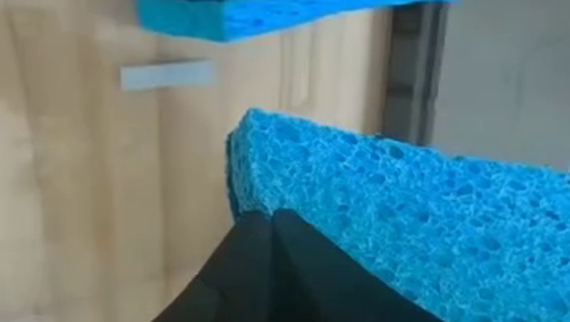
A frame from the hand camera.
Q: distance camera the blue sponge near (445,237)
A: Approx. 4.7 inches.
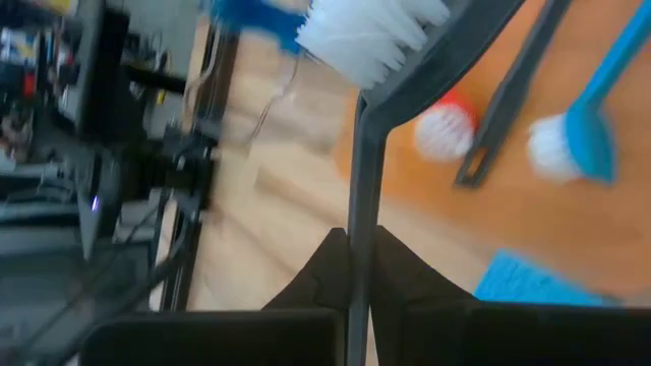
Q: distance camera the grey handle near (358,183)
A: Approx. 3.3 inches.
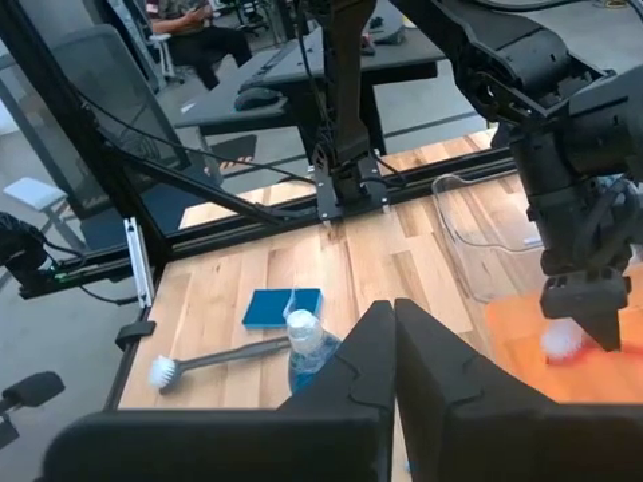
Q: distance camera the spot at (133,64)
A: Approx. 66.0 inches.
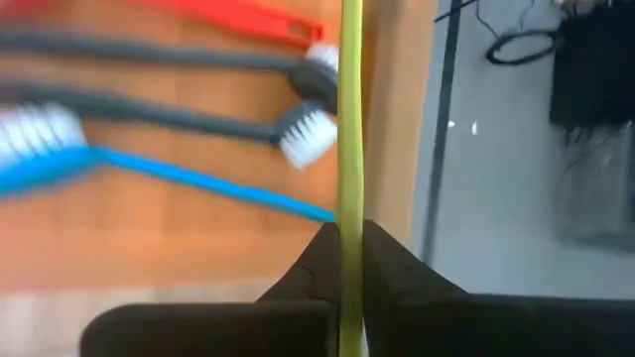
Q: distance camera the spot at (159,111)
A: Approx. 6.9 inches.
